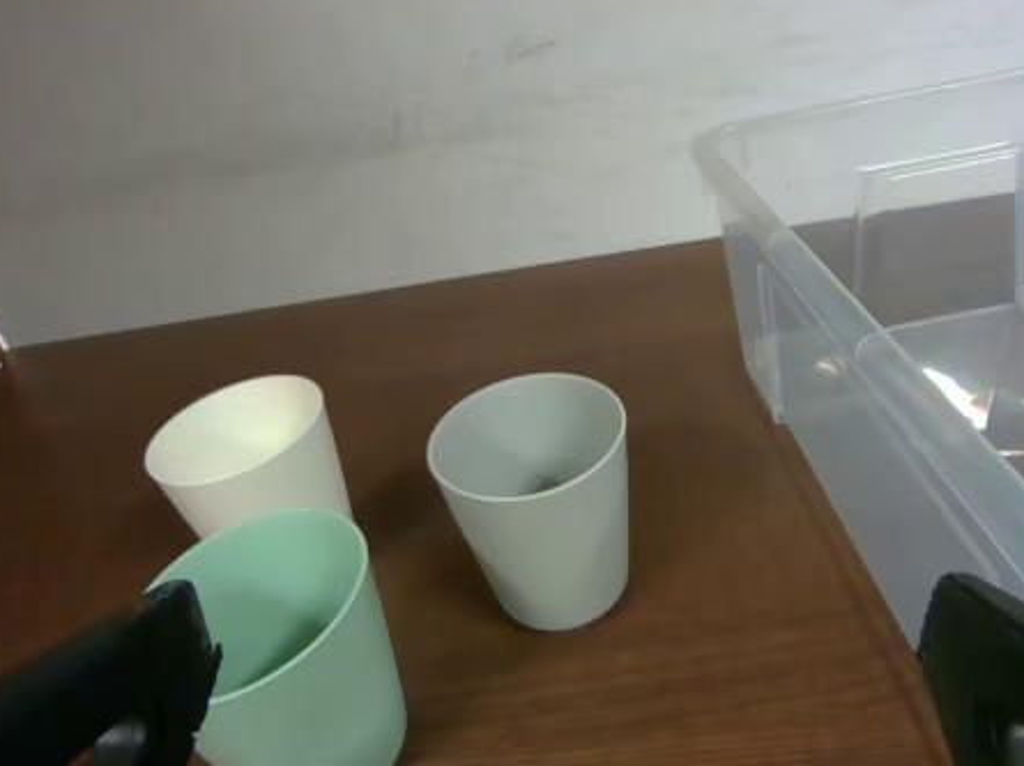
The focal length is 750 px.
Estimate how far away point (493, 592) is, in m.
0.329
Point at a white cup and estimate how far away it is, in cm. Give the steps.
Location: (530, 468)
Edge pixels: (528, 376), (528, 624)
Size in pixels = 624 - 376 = 248 px
Actual size ≈ 10.0 cm
Distance from the camera = focal length × actual size / size in pixels = 750 × 10.0 / 248 = 30.2 cm
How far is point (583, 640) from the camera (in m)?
0.299
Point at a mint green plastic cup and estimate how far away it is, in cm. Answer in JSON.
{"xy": [309, 698], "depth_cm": 21.4}
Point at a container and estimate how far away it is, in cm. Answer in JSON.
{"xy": [1020, 235], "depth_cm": 42.9}
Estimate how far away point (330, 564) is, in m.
0.270
